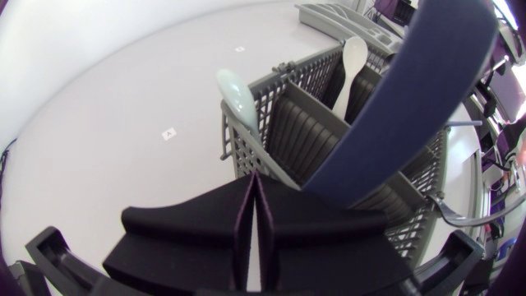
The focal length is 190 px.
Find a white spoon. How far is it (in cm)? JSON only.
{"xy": [234, 90], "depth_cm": 9.2}
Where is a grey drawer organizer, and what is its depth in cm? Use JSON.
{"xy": [292, 91], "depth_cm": 13.5}
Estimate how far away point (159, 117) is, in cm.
24.6
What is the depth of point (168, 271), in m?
0.03
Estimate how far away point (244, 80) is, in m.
0.30
